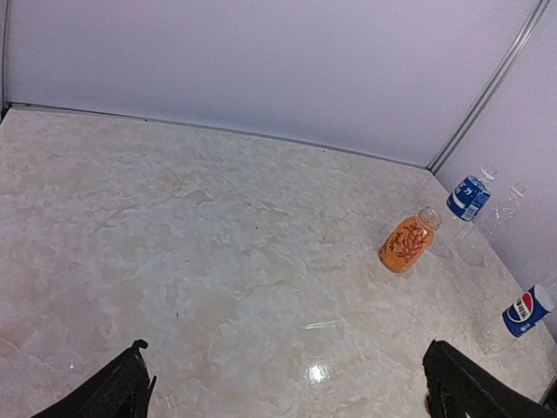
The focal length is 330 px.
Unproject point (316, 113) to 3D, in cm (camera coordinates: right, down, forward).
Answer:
(8.6, -21.4, 71.6)

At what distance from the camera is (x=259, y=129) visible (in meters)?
0.695

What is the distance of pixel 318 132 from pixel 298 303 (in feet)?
1.559

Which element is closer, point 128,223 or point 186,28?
point 128,223

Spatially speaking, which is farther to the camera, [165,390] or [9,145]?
[9,145]

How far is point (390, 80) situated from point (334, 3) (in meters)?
0.258

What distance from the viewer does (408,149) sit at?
36.38 inches

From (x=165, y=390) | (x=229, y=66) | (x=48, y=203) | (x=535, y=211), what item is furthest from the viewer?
(x=535, y=211)

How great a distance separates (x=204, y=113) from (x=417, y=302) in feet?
1.704

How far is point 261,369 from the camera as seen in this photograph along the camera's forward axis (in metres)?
0.311

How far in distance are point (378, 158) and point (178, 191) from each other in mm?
624

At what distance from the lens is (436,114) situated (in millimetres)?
854

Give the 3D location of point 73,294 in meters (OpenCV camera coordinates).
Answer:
(-0.207, 0.087, 0.281)

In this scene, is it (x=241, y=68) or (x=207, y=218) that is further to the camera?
(x=241, y=68)

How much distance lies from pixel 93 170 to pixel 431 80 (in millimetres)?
794

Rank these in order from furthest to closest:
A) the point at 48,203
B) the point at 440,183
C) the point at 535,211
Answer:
the point at 440,183
the point at 535,211
the point at 48,203

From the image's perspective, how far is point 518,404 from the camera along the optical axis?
0.052 meters

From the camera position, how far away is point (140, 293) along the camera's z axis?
31.8cm

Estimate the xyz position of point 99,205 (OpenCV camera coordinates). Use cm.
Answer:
(-22.5, -0.3, 37.3)

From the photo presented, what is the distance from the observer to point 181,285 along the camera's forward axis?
0.348 m

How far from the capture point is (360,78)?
0.684 metres

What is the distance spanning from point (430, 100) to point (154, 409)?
90.7 centimetres

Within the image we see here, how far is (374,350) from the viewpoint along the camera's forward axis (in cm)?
38.5
